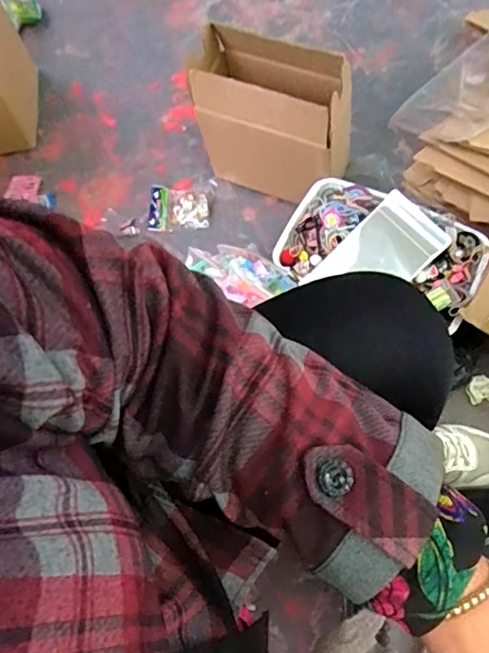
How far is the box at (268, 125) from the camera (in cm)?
85.7
